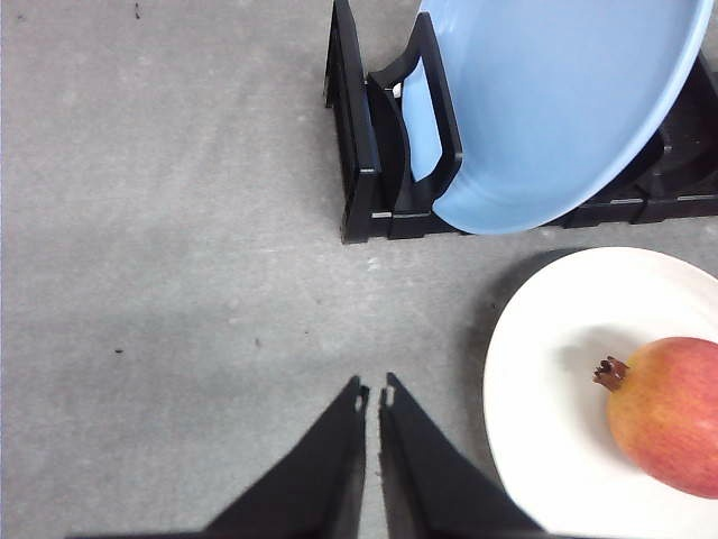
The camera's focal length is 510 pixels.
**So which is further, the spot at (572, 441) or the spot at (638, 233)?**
The farther one is the spot at (638, 233).

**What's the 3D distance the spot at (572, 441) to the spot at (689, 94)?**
About 22.9 centimeters apart.

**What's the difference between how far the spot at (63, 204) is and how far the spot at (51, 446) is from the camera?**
5.1 centimeters farther.

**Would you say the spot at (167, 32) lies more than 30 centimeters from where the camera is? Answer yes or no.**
Yes.

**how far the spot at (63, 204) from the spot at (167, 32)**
Close to 15.3 centimeters.

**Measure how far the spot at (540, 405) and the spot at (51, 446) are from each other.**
I'd say 26.4 centimeters.

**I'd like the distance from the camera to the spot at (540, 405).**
Depth: 30.1 centimeters.

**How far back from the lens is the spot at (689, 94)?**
It's 32.5 centimeters away.

